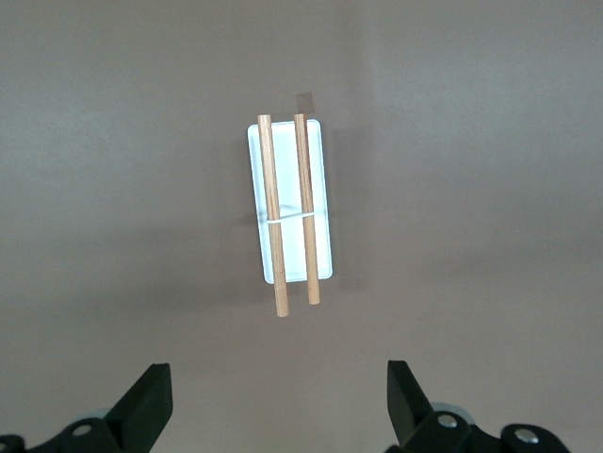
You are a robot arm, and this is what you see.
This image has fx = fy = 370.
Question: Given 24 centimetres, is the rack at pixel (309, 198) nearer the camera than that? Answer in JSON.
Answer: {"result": false}

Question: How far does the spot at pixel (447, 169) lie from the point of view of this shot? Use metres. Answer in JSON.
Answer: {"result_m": 0.552}

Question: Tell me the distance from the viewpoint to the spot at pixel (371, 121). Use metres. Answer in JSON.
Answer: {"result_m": 0.536}

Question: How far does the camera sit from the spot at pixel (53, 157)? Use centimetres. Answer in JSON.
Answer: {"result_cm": 53.3}

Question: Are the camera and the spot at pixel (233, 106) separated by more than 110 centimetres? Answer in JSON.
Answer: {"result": false}

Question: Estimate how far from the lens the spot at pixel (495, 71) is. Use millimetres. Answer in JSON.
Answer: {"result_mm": 527}

